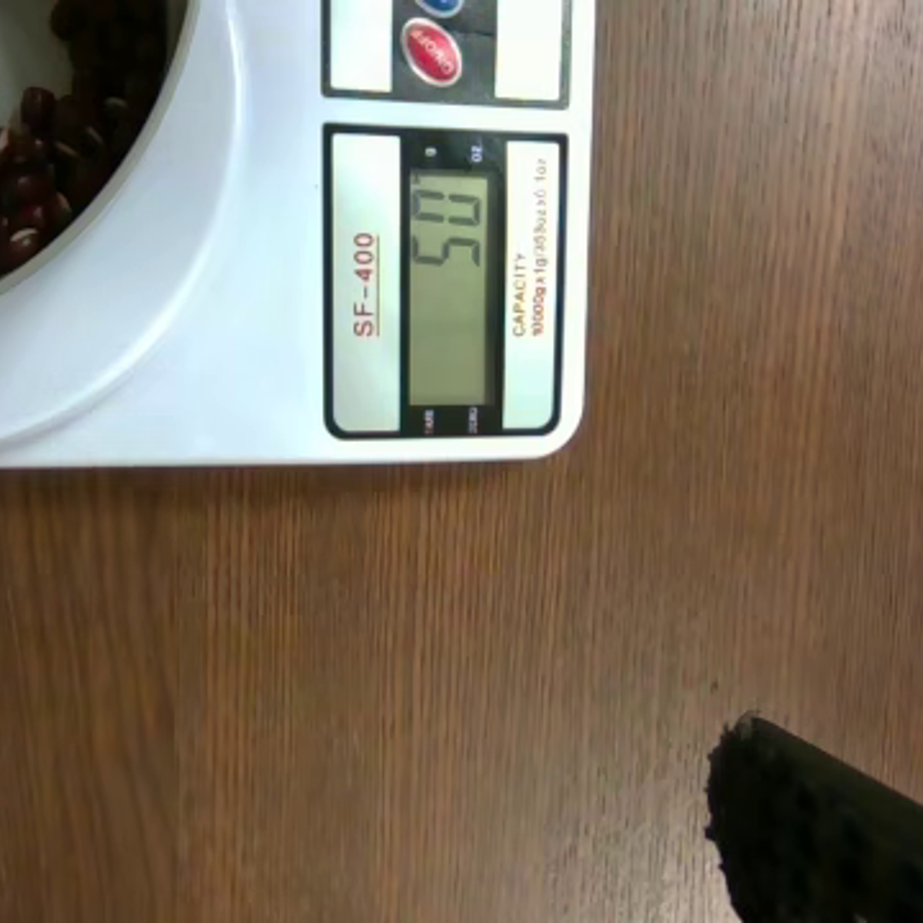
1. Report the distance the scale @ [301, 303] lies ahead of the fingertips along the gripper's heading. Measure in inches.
Approximately 4.3 inches
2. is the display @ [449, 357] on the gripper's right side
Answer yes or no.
Yes
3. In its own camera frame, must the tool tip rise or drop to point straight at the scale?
Up
